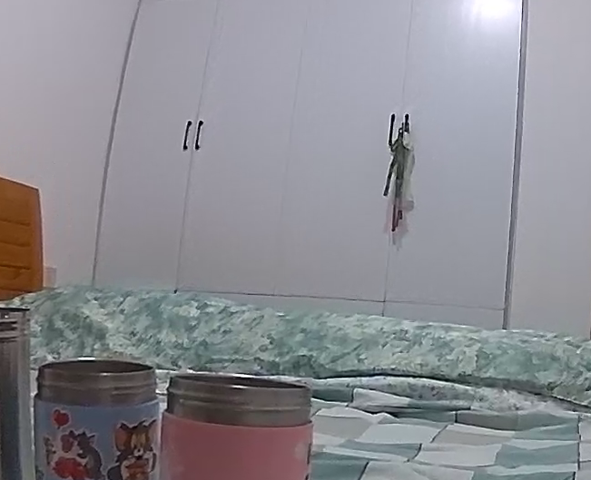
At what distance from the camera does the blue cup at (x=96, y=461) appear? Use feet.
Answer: 1.2 ft.
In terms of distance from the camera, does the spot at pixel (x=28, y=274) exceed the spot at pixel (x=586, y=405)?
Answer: Yep.
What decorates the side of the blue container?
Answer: It has cartoon characters and a red heart printed on it.
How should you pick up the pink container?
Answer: Grip it gently around its sides and keep it upright, as its top is open and it may hold liquid.
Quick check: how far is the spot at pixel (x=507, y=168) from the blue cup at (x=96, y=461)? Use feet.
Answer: 7.2 ft.
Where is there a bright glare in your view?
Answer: At the top right, on the wardrobe door
